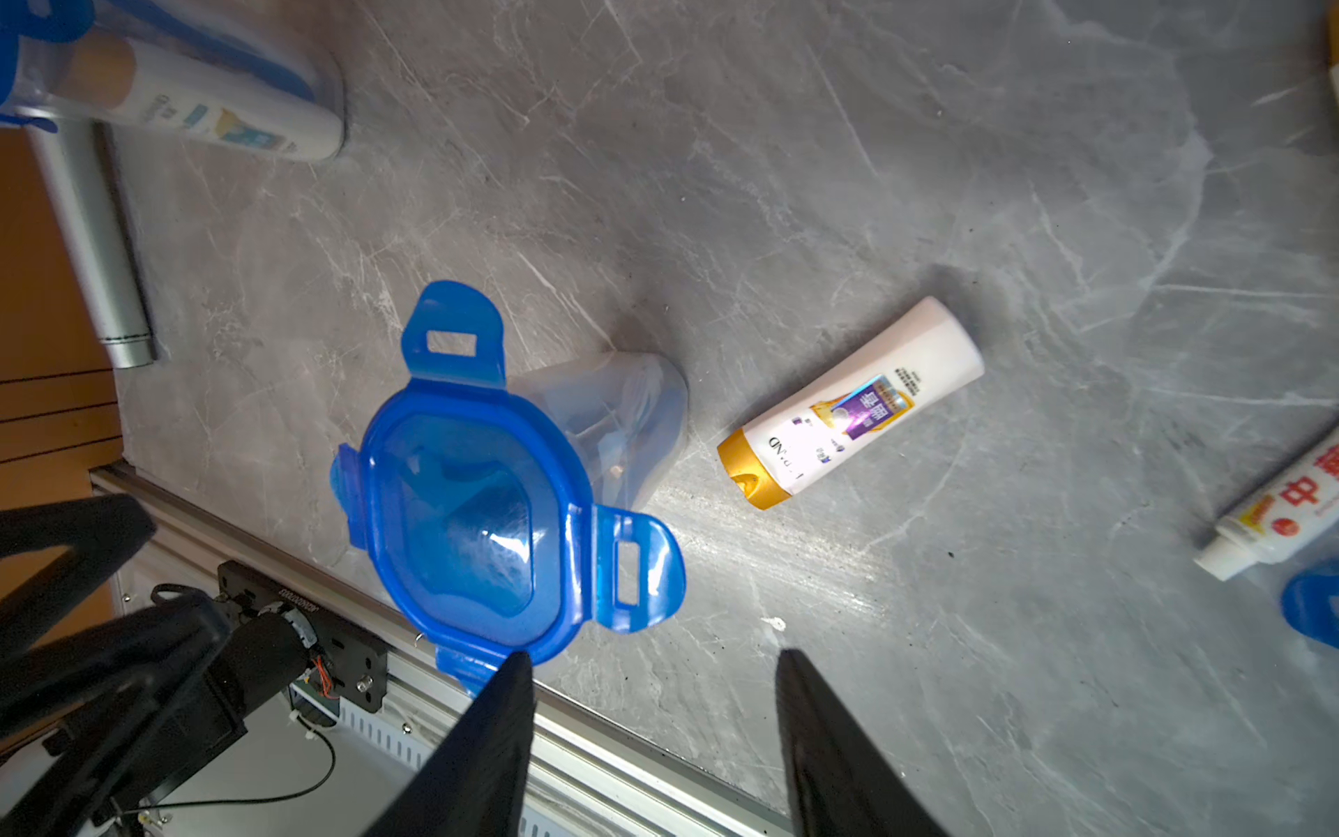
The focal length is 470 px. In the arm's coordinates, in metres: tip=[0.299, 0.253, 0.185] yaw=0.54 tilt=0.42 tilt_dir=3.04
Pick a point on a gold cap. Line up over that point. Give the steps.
Gold cap: at (741, 463)
Spot straight below the gripper: (695, 593)
Gap right in the picture ≈ -0.008 m (as if seen from straight overhead; perspective puts the point's pixel right of the landing spot)
Gap up in the picture ≈ -0.006 m (as if seen from straight overhead; perspective puts the point's pixel above the landing spot)
Picture right, in the arm's axes = (cos(yaw), sin(yaw)) = (cos(0.54), sin(0.54)) = (0.858, 0.514)
Picture up, in the arm's axes = (-sin(yaw), cos(yaw)) = (-0.514, 0.858)
Move = gap right · picture right + gap up · picture up = -0.008 · (0.858, 0.514) + (-0.006) · (-0.514, 0.858) = (-0.004, -0.009) m
Goal = tip + move = (0.299, 0.253) + (-0.004, -0.009) = (0.295, 0.244) m
Length of the move = √((-0.004)² + (-0.009)²) = 0.010 m
Lined up before the move (within 0.02 m)? 0.010 < 0.02, so yes
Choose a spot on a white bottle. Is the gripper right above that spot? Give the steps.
White bottle: at (923, 358)
Spot straight below the gripper: (695, 593)
Gap right in the picture ≈ 0.065 m
Gap up in the picture ≈ 0.047 m
Picture right, in the arm's axes = (cos(yaw), sin(yaw)) = (cos(0.54), sin(0.54)) = (0.858, 0.514)
Picture up, in the arm's axes = (-sin(yaw), cos(yaw)) = (-0.514, 0.858)
Move = gap right · picture right + gap up · picture up = 0.065 · (0.858, 0.514) + 0.047 · (-0.514, 0.858) = (0.032, 0.074) m
Goal = tip + move = (0.299, 0.253) + (0.032, 0.074) = (0.331, 0.327) m
Length of the move = √(0.032² + 0.074²) = 0.081 m
Lined up (within 0.02 m)? 0.081 ≥ 0.02, so no
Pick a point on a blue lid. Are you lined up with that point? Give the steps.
Blue lid: at (481, 527)
Spot straight below the gripper: (695, 593)
Gap right in the picture ≈ -0.062 m
Gap up in the picture ≈ 0.009 m
Picture right, in the arm's axes = (cos(yaw), sin(yaw)) = (cos(0.54), sin(0.54)) = (0.858, 0.514)
Picture up, in the arm's axes = (-sin(yaw), cos(yaw)) = (-0.514, 0.858)
Move = gap right · picture right + gap up · picture up = -0.062 · (0.858, 0.514) + 0.009 · (-0.514, 0.858) = (-0.058, -0.024) m
Goal = tip + move = (0.299, 0.253) + (-0.058, -0.024) = (0.241, 0.229) m
Length of the move = √((-0.058)² + (-0.024)²) = 0.063 m
Lined up (within 0.02 m)? 0.063 ≥ 0.02, so no
